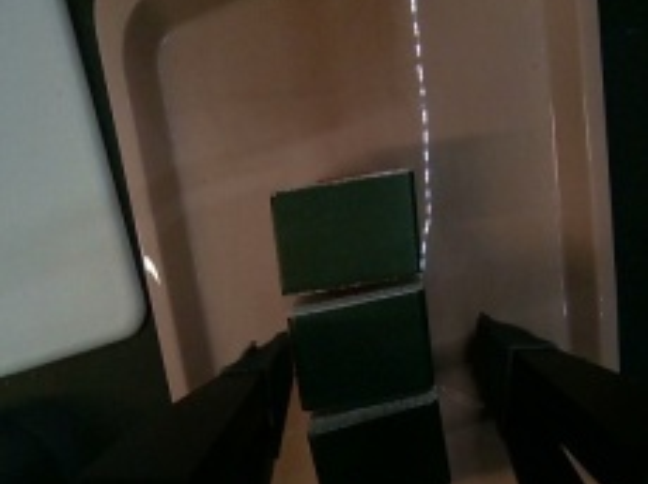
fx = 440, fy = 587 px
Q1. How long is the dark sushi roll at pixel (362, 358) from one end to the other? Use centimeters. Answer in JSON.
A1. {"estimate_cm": 3.7}

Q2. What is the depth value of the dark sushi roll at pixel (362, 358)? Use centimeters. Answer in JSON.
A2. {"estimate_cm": 12.4}

